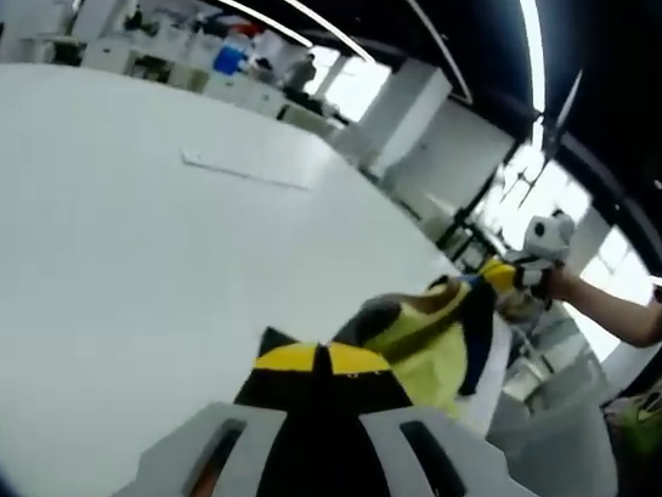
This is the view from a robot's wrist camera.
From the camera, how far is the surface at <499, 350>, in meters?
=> ~0.479 m
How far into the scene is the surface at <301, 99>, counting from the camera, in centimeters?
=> ~248.5 cm
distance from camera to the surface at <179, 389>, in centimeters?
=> ~13.4 cm
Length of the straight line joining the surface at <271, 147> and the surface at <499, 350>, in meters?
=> ~0.789 m
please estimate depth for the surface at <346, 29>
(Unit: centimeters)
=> ~371.8 cm
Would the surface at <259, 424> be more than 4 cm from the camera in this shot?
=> Yes
